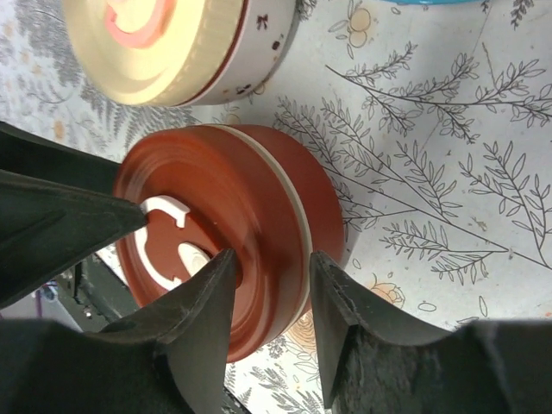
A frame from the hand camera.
Compared with point (518, 153), is point (414, 260) farther from the camera?
Yes.
Compared with point (304, 393), is point (485, 25) farther from the camera?
No.
Compared with point (406, 309), is point (544, 143) farther from the camera?
No.
Is the camera more than 0.07 m away from point (228, 269)?
Yes.
